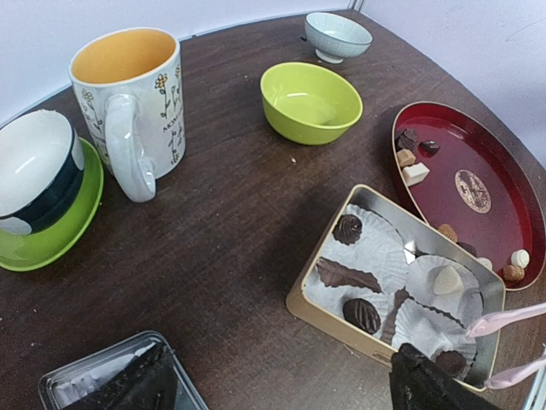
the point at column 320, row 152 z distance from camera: 0.315 m.
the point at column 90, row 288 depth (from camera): 0.197 m.
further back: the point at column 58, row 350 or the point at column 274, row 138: The point at column 274, row 138.
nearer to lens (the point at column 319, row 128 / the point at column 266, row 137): The point at column 319, row 128.
